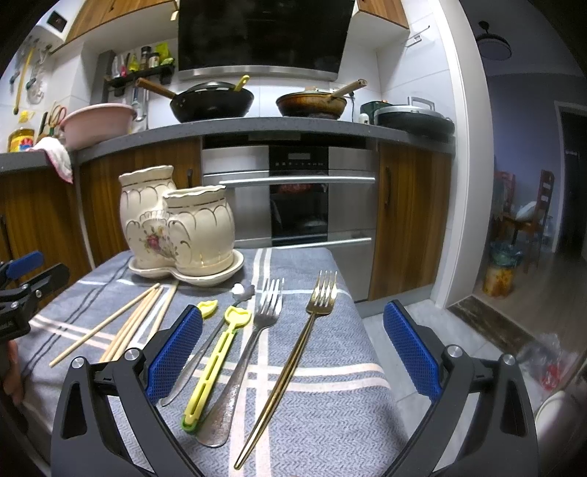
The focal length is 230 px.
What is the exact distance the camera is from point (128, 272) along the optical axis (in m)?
0.290

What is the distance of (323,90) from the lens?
1.106 metres

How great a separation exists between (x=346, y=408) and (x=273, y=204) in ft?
2.042

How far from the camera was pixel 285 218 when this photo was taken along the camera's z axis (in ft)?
2.331

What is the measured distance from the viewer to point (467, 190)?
0.747 meters

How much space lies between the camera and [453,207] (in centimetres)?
84.5

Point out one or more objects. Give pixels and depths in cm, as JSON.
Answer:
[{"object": "silver fork", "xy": [248, 349], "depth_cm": 17.0}, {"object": "oven", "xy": [294, 198], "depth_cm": 69.6}, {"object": "cream two-pot ceramic utensil holder", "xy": [178, 228], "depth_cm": 22.2}, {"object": "small spoon", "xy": [200, 353], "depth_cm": 16.0}, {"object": "pan", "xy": [312, 105], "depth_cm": 79.5}, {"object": "gold fork", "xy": [294, 358], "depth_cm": 16.0}]

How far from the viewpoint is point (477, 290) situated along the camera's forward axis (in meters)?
1.036

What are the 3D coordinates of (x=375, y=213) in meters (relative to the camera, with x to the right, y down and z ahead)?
(0.297, -0.106, 0.786)

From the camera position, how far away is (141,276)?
0.847 ft

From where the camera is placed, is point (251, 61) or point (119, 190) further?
point (251, 61)

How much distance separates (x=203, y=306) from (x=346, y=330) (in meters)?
0.149

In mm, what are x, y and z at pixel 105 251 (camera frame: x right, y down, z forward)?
(-650, 31, 578)

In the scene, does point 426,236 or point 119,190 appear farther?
point 426,236

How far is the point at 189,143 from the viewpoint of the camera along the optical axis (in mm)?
563

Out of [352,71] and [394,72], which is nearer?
[394,72]

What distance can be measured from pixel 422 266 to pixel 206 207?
3.324ft

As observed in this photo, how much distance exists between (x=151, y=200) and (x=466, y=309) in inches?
52.23
